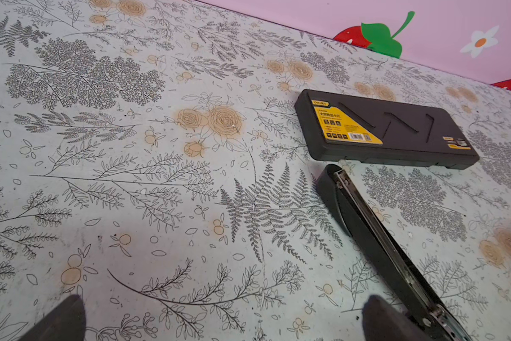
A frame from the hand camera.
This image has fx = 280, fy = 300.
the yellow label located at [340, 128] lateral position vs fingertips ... Right: 5.5 in.
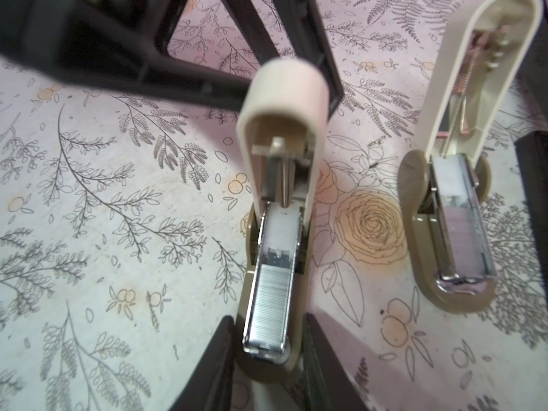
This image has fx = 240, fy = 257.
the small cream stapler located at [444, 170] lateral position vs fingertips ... Right: 3.1 in.
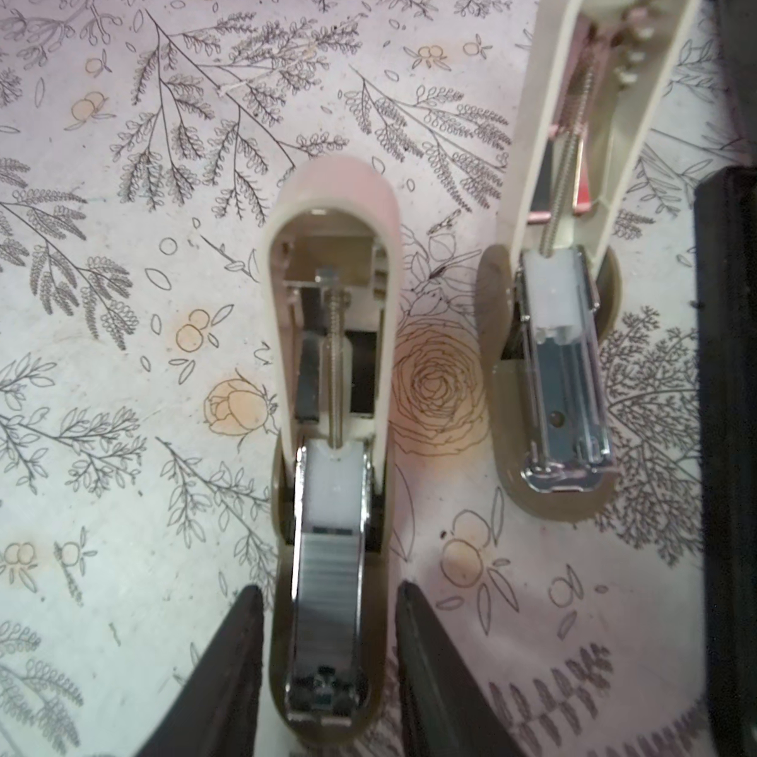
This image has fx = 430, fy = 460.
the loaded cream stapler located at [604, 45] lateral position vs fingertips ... Right: 2.0 in.
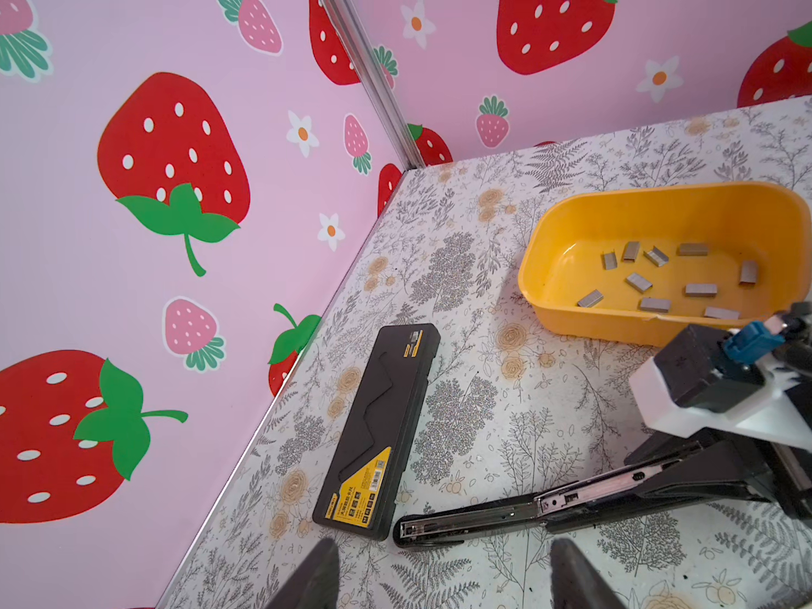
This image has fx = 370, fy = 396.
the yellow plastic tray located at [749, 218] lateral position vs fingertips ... Right: 12.3 in.
